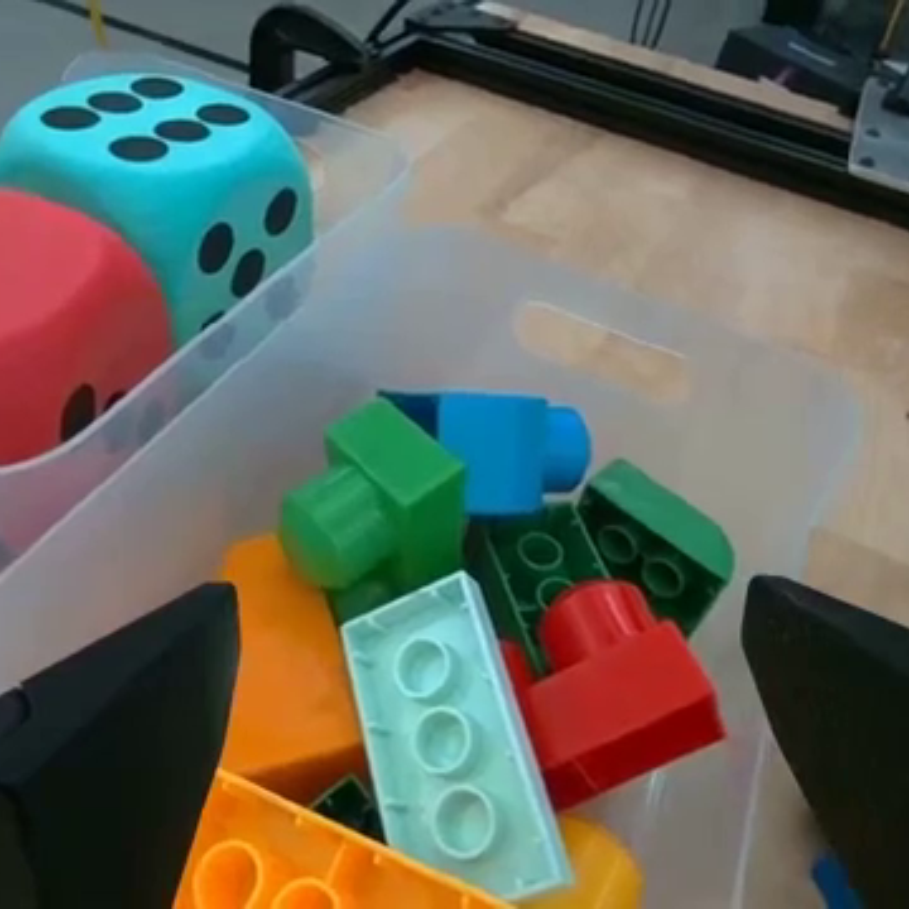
If you cropped inward from the right edge of this photo, which would be cut off first, the small green block at pixel <357, 804> or the cyan die at pixel <147, 150>?
Answer:
the small green block
If the gripper's shell got scuffed by the cyan die at pixel <147, 150>, which side, right or left in the camera's view, would the scuff most likely be on?
Answer:
left
Viewing this photo on a small screen that starts at the top and scrolls down, which of the cyan die at pixel <147, 150> or the small green block at pixel <357, 804> comes into view first?
Answer:
the cyan die
